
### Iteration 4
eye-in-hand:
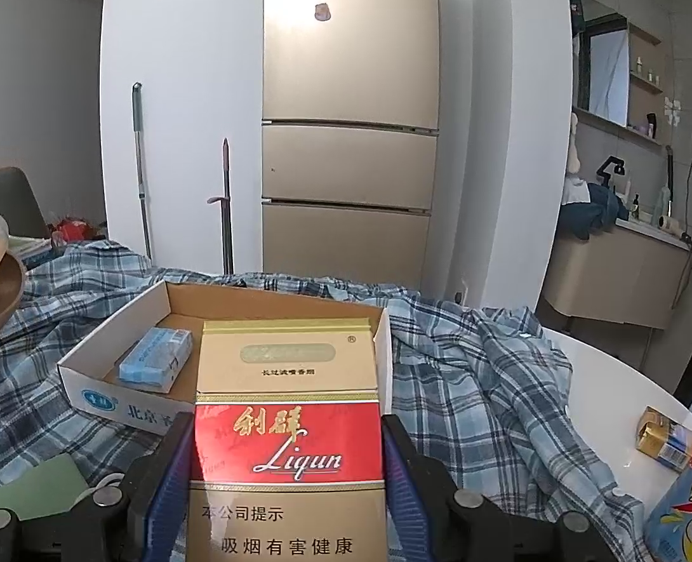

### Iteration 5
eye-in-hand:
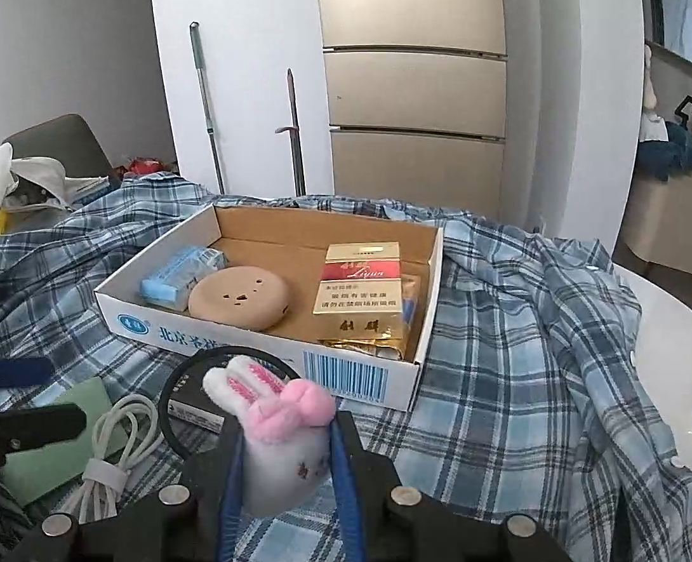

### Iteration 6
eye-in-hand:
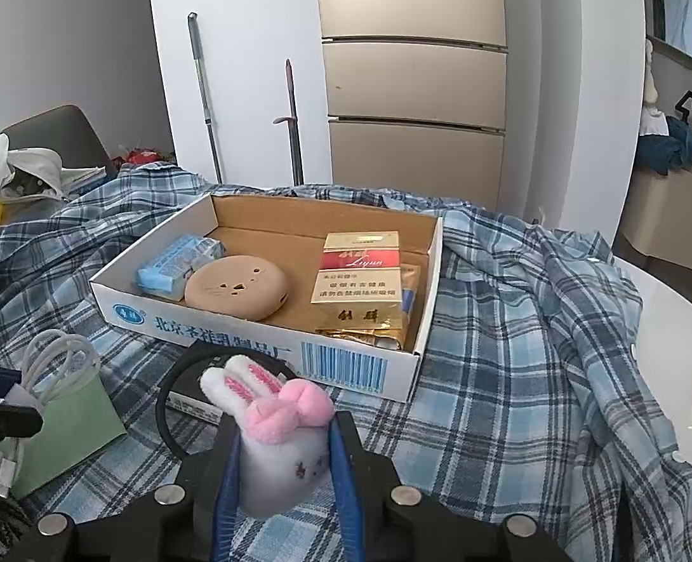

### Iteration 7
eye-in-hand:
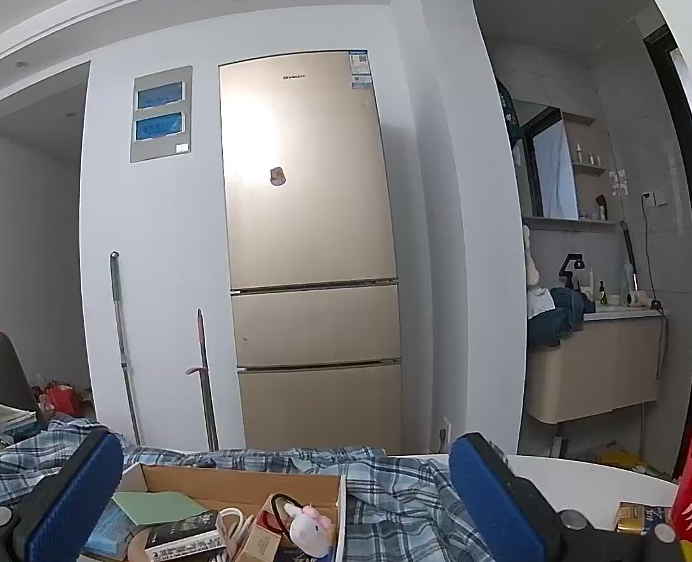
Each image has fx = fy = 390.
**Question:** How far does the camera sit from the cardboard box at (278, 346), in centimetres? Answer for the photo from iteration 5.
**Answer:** 21.8

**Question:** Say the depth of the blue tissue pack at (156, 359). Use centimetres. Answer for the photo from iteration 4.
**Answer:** 27.7

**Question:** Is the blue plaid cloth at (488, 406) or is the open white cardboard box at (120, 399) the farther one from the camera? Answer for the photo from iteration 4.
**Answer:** blue plaid cloth

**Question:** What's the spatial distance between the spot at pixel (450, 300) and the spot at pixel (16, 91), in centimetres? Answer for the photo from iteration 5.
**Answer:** 290.0

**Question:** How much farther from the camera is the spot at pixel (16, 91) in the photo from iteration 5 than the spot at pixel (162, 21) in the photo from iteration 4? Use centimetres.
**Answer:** 32.1

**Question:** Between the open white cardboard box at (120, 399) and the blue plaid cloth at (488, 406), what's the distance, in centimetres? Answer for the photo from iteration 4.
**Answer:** 27.9

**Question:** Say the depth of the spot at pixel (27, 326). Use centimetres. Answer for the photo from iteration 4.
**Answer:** 30.1

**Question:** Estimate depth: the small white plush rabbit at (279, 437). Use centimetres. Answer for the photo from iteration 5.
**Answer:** 9.8

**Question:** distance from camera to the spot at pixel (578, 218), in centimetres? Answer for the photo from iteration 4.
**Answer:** 120.3

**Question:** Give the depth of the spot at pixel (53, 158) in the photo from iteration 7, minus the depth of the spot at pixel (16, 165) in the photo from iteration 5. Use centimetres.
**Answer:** 234.8

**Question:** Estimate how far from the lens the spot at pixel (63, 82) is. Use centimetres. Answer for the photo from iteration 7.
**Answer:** 180.2

